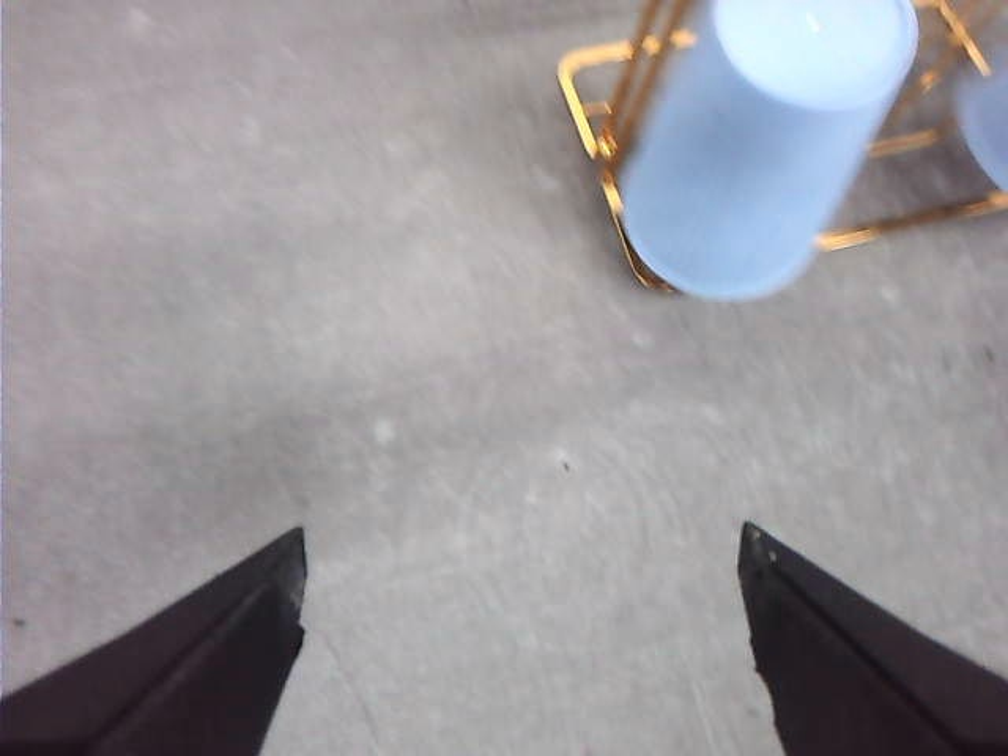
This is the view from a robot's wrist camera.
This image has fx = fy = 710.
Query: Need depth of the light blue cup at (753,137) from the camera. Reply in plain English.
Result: Somewhere near 22.2 cm.
